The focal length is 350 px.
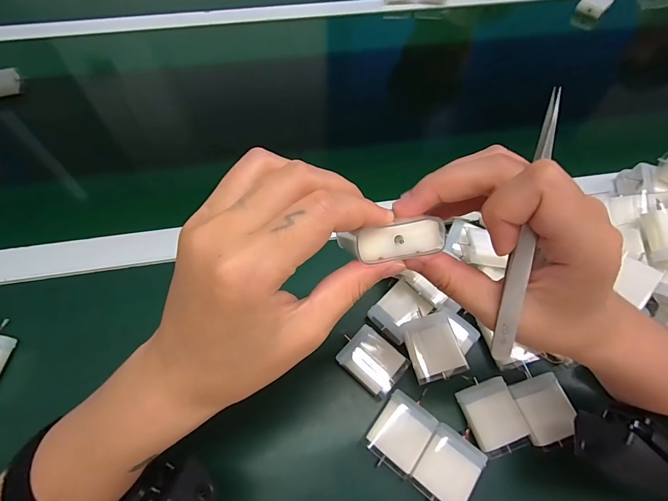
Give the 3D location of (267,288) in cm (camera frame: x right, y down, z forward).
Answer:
(-2.4, 1.4, 12.8)

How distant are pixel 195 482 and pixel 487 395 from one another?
22.8cm

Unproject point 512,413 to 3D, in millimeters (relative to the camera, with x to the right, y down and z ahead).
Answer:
(146, 133, 287)

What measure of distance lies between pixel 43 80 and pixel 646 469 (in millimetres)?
1960

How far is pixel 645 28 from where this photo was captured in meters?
1.319

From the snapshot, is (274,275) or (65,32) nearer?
(274,275)

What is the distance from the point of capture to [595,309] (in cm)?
16.4

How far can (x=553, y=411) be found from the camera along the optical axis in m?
0.287

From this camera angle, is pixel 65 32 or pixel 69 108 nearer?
pixel 65 32

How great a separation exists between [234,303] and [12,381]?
33.9 centimetres

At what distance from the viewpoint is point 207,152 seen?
6.560 feet

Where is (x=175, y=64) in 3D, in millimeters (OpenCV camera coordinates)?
(-749, -878, 1657)

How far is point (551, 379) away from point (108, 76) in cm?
189.9

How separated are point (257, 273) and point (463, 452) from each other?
244mm

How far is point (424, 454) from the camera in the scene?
0.272m

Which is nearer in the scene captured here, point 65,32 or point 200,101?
point 65,32

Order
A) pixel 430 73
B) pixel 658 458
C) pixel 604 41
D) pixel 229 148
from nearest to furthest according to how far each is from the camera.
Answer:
pixel 658 458 < pixel 430 73 < pixel 604 41 < pixel 229 148

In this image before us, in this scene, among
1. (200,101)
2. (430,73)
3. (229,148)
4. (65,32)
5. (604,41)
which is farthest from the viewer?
(229,148)

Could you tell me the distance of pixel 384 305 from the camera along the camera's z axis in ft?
1.068

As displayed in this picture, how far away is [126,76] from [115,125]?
0.237m

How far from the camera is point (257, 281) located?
0.411ft

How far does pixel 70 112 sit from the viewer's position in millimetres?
1510

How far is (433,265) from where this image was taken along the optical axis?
17.0 cm
